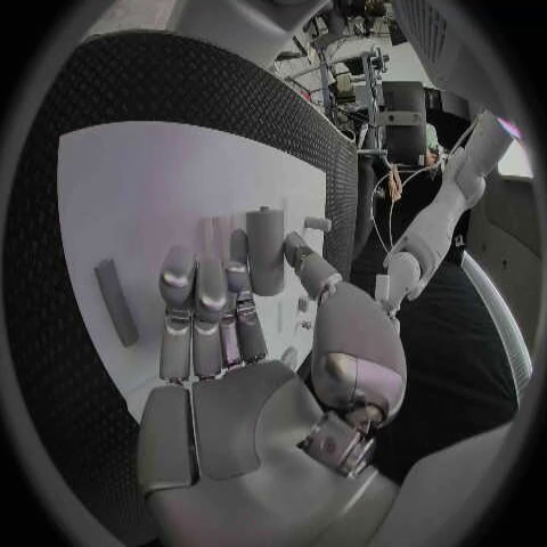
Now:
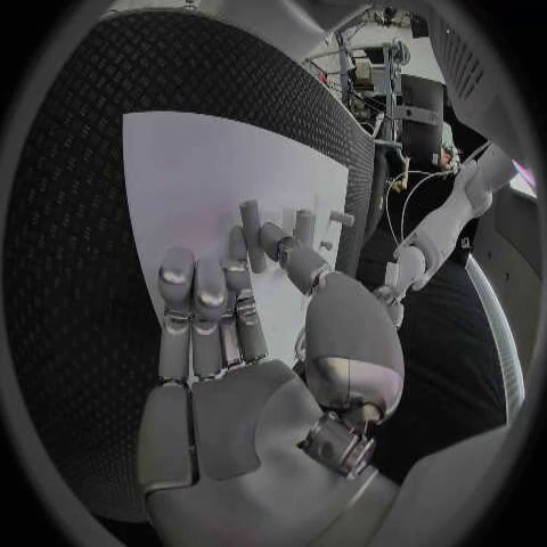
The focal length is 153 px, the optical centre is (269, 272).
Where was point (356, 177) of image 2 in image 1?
[338, 184]
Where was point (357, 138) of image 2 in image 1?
[335, 143]
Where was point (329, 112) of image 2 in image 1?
[303, 116]
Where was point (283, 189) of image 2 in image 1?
[243, 192]
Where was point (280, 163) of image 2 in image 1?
[239, 164]
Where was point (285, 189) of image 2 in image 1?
[246, 192]
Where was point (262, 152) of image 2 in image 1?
[215, 152]
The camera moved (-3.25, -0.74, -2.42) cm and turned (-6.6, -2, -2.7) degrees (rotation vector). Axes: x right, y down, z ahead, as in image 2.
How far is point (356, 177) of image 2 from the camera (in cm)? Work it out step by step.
In image 1: (338, 184)
Lens distortion: too large to triangulate
Depth by eye ≈ 35.2 cm
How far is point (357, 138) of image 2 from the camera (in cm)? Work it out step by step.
In image 1: (335, 143)
Lens distortion: too large to triangulate
Depth by eye ≈ 30.4 cm
